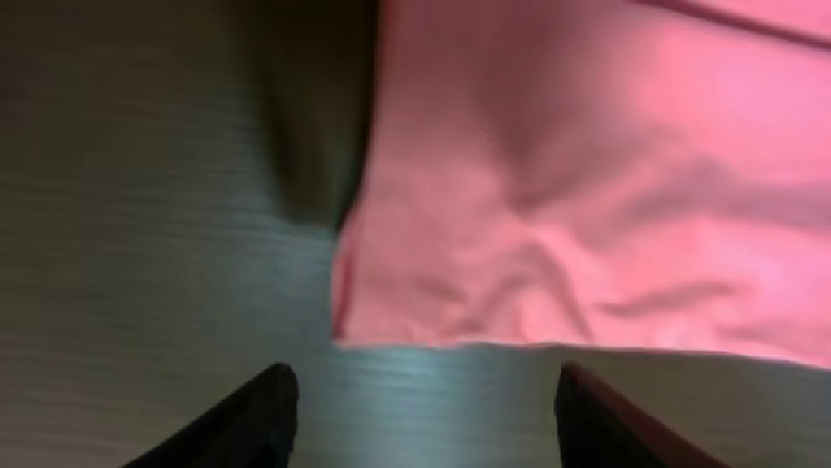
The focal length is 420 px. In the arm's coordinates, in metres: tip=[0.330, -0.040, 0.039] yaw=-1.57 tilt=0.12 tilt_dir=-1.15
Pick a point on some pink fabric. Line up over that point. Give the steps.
Pink fabric: pixel (592, 209)
Spot straight below the gripper: (402, 292)
Gap right in the picture ≈ 0.059 m
Gap up in the picture ≈ 0.025 m
Picture right, in the arm's axes = (cos(yaw), sin(yaw)) = (cos(-1.57), sin(-1.57)) = (0.001, -1.000)
Picture up, in the arm's axes = (-sin(yaw), cos(yaw)) = (1.000, 0.001)
Move = gap right × picture right + gap up × picture up = 0.059 × (0.001, -1.000) + 0.025 × (1.000, 0.001) = (0.025, -0.059) m
Target = tip + move = (0.330, -0.040) + (0.025, -0.059) = (0.355, -0.099) m
Distance to move = √(0.025² + (-0.059)²) = 0.064 m
Already lined up (within 0.02 m)? 0.064 ≥ 0.02, so no
